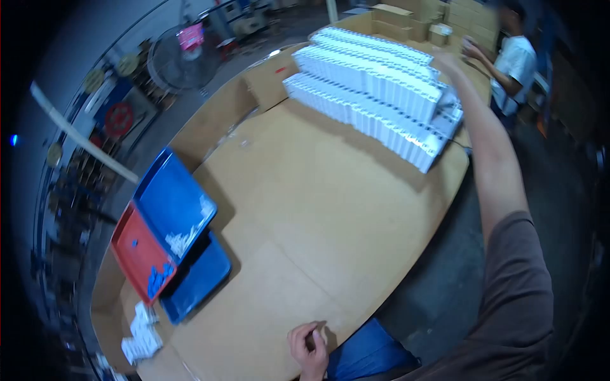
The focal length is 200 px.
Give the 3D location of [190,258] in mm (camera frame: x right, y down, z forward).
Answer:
(-396, 208, 538)

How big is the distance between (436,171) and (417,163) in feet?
0.217

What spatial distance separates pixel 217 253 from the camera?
501 mm

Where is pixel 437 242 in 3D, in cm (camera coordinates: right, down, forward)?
(72.5, 26.8, 92.1)

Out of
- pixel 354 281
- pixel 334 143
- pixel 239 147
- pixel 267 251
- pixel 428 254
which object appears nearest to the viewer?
pixel 354 281

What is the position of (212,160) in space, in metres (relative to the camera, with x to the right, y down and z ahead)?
(-0.364, -0.133, 0.658)

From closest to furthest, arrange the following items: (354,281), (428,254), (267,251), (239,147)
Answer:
(354,281) → (267,251) → (239,147) → (428,254)

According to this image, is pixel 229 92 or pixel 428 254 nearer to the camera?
pixel 229 92

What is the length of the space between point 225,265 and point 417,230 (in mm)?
512

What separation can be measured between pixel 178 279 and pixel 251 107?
69.6 centimetres

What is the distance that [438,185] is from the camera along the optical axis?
45.4 cm

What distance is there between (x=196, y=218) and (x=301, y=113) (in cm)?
49.9

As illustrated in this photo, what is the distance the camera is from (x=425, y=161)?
437 millimetres

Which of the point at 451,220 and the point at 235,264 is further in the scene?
the point at 451,220

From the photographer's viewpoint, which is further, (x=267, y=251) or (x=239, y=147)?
(x=239, y=147)

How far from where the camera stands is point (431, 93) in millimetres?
374

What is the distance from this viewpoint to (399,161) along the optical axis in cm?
50.1

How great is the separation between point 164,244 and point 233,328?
341 millimetres

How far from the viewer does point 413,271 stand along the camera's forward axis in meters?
0.897

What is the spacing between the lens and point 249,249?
20.32 inches

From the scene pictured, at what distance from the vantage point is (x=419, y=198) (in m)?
0.453

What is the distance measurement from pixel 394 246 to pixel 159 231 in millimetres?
697

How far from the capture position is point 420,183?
0.465 metres
